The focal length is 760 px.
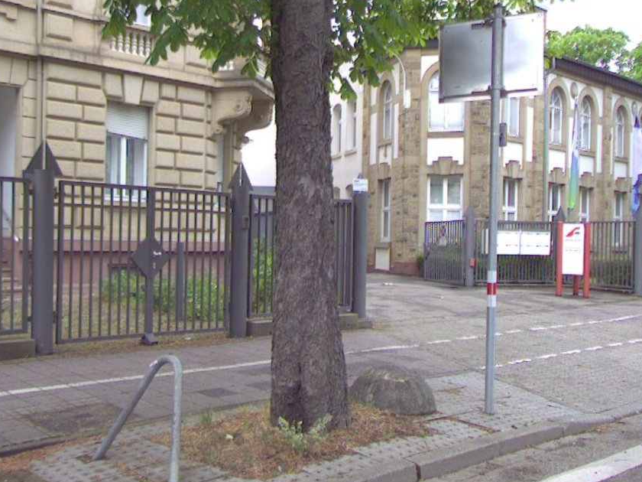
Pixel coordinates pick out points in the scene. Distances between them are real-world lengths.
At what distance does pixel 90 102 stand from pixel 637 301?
42.7 feet

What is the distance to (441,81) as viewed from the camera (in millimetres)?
7193

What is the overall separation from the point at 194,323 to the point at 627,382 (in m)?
5.33

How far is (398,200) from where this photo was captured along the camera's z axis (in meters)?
26.8

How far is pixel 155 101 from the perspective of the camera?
16173 mm

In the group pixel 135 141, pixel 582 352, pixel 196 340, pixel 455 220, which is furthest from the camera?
pixel 455 220

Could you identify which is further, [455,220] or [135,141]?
[455,220]

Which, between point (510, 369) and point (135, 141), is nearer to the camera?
point (510, 369)

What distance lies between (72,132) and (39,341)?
24.1 feet

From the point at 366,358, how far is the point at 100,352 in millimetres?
3185

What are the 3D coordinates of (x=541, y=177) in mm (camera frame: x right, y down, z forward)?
(7855, -2180, 28100)

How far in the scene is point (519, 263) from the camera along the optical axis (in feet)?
73.9

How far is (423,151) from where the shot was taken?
26161mm

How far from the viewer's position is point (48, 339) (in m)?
8.39

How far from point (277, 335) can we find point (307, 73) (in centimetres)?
182

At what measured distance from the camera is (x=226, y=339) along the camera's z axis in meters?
10.1

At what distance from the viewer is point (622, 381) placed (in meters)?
8.98

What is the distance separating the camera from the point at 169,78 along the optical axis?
16390 mm

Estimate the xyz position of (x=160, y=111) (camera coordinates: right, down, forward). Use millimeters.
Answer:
(-3512, -2721, 16251)

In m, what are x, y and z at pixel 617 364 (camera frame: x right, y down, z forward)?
(3.71, 1.50, 9.98)

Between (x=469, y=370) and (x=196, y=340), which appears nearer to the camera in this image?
(x=469, y=370)

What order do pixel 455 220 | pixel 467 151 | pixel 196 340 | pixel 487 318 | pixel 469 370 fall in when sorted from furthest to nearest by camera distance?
pixel 467 151 > pixel 455 220 > pixel 487 318 > pixel 196 340 > pixel 469 370

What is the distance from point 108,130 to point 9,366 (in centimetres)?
876
